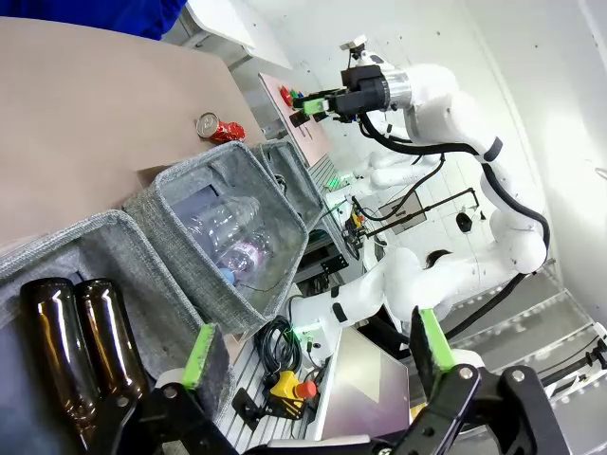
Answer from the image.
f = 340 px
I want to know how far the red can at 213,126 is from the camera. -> Approximately 0.649 metres
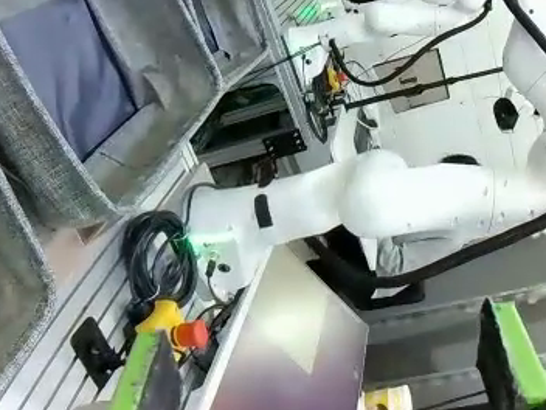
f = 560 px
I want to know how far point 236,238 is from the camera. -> Approximately 0.969 metres
